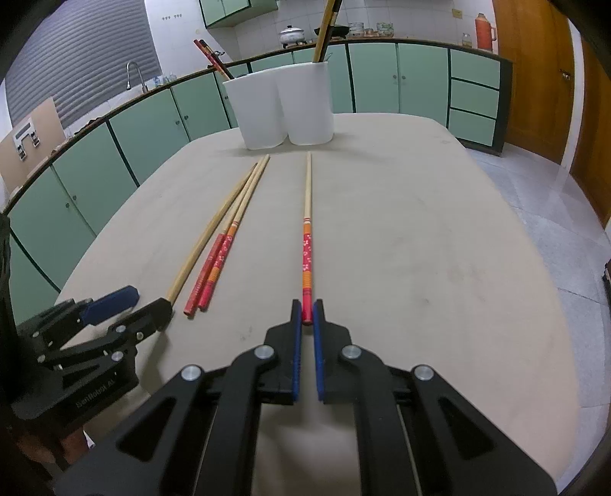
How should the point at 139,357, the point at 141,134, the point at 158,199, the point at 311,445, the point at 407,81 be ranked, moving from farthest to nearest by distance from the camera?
the point at 407,81 > the point at 141,134 > the point at 158,199 > the point at 139,357 > the point at 311,445

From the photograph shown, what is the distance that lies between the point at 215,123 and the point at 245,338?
1.939 m

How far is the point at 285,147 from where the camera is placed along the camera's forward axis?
13.04 inches

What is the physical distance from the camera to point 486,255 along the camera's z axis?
14.3 centimetres

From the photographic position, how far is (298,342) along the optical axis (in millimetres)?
87

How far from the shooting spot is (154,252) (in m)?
0.212

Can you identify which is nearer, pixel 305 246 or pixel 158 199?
pixel 305 246

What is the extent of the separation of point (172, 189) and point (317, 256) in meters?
0.275

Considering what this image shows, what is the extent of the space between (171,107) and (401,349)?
178.8 cm

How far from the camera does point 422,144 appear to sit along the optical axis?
0.284m

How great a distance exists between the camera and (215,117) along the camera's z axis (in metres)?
1.565

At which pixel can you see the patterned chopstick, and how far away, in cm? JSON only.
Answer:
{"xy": [307, 244], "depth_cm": 17.2}

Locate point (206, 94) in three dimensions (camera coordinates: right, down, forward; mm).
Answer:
(-784, -1212, 1398)

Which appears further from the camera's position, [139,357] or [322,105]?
[322,105]

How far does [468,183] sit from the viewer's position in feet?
0.683

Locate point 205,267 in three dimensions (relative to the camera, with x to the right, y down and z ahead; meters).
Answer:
(-0.082, 0.014, 0.176)

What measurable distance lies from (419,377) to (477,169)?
282 mm

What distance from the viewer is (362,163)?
25.9 cm
